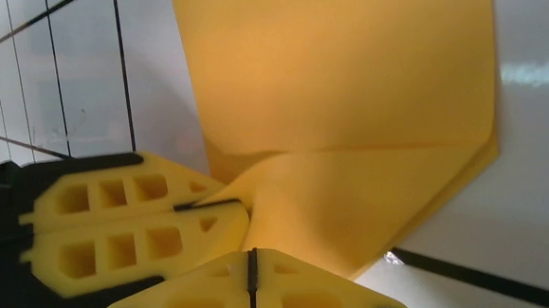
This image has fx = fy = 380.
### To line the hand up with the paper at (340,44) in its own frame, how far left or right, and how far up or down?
right 2.2cm, then up 5.0cm

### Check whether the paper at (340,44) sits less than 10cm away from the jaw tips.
yes

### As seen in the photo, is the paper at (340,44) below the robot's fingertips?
no

